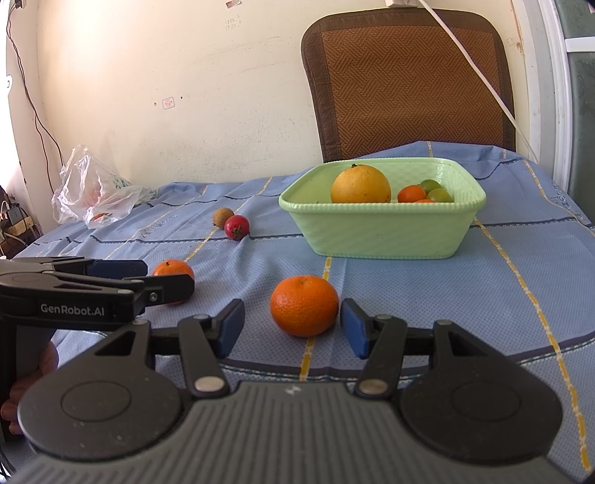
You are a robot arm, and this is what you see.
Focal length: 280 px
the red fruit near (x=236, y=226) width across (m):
0.03
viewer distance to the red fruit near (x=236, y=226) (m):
0.29
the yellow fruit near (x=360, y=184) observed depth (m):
0.26
